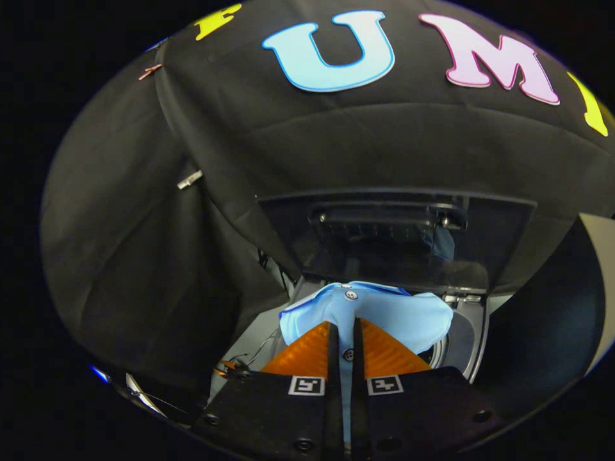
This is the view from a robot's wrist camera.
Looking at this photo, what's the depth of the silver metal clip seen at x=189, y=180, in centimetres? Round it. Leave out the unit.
71
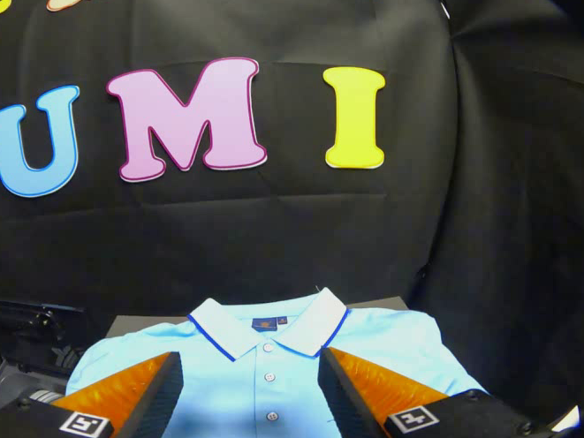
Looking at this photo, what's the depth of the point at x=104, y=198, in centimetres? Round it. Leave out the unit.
58
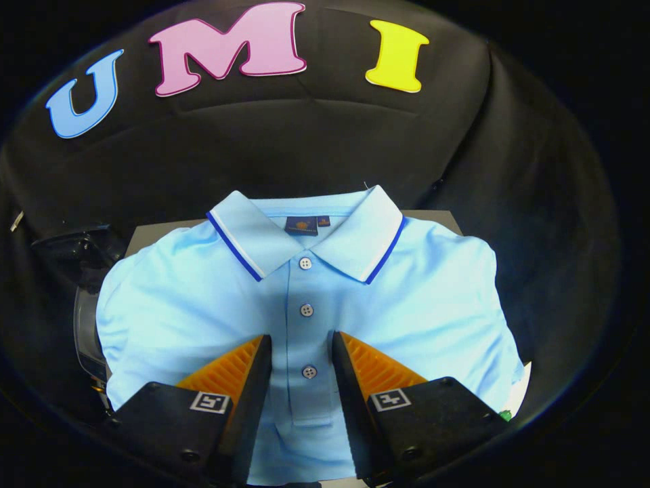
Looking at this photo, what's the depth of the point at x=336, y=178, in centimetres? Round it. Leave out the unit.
67
